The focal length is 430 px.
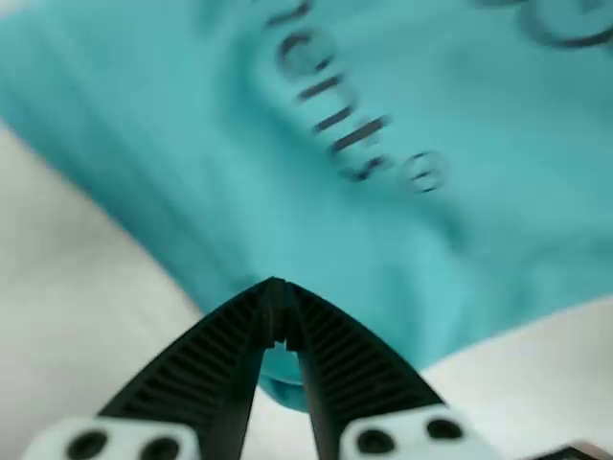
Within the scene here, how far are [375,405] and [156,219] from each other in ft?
0.281

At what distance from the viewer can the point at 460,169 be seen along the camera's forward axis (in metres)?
0.146

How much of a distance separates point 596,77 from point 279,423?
0.574 feet

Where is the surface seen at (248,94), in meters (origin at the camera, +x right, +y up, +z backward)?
(-0.017, 0.039, -0.124)

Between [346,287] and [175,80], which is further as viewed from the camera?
[346,287]

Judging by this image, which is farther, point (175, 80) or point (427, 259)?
point (427, 259)

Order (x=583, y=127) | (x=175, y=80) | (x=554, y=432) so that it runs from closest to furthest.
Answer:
(x=175, y=80), (x=583, y=127), (x=554, y=432)

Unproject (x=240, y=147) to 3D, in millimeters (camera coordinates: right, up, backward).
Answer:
(-20, 25, -128)

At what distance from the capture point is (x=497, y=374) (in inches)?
7.31

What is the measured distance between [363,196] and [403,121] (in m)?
0.027

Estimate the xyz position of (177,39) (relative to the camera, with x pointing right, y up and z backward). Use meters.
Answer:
(-0.033, 0.048, -0.111)

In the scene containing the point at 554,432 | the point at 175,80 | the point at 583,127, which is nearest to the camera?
the point at 175,80

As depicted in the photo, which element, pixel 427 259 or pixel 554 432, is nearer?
pixel 427 259

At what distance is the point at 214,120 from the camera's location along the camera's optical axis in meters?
0.123

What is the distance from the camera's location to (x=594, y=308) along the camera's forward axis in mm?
172

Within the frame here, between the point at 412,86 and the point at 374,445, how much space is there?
102mm

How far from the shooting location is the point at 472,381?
18.6 cm

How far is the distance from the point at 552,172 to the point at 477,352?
7.7 centimetres

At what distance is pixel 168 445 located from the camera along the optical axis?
72 mm

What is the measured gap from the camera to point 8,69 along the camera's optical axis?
0.354ft

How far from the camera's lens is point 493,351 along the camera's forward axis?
0.585ft

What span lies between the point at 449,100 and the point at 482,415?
5.70 inches

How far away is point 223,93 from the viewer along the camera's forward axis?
121 mm
